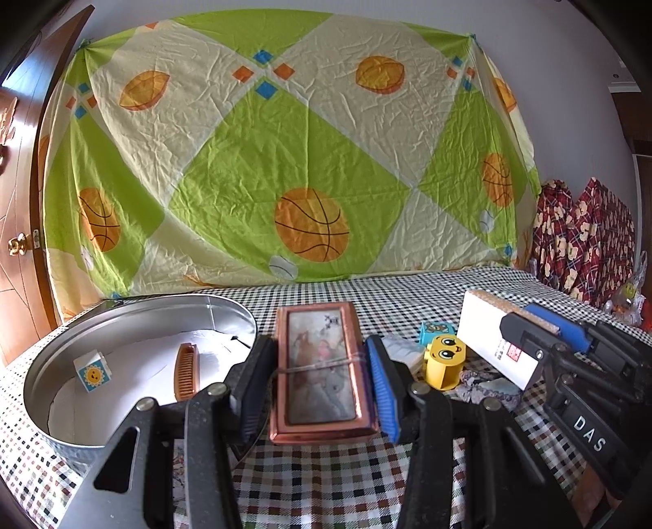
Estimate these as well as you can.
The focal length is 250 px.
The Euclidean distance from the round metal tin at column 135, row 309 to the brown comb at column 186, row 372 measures 6 in.
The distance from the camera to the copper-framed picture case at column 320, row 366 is 4 in.
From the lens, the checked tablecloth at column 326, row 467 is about 5 in away.
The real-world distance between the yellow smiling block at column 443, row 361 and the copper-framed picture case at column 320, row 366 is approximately 6 in.
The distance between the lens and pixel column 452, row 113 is 19 in.
